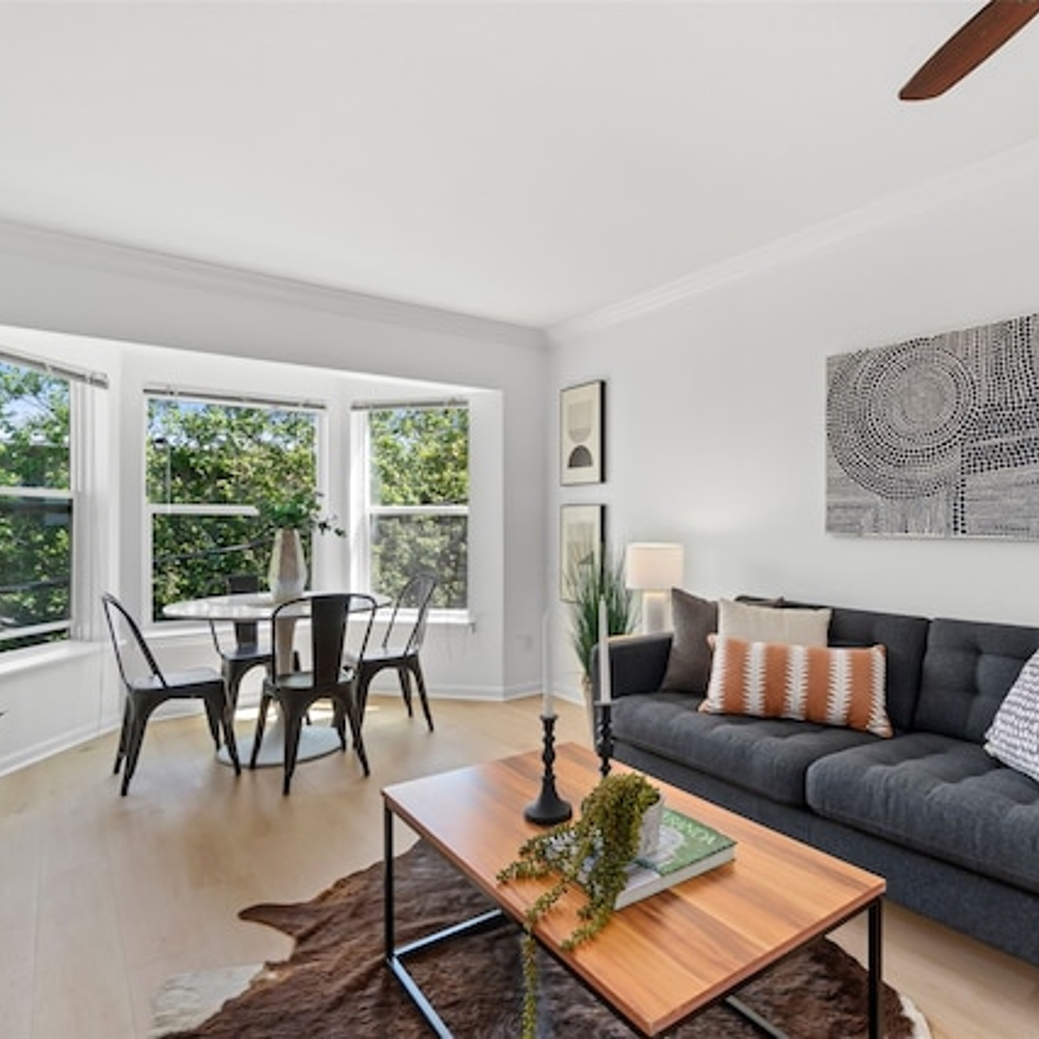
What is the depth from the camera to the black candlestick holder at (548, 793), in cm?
181.4
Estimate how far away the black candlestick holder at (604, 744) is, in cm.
175.8
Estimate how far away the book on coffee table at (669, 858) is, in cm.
154.8
